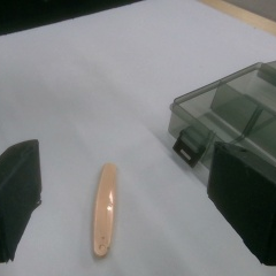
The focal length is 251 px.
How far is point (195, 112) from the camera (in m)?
0.27
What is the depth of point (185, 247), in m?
0.19
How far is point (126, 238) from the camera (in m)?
0.19
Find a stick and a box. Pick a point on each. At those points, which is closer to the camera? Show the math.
Stick: pixel (103, 208), depth ~ 20.3 cm
Box: pixel (261, 121), depth ~ 25.1 cm
Depths: 20.3 < 25.1
Closer: stick
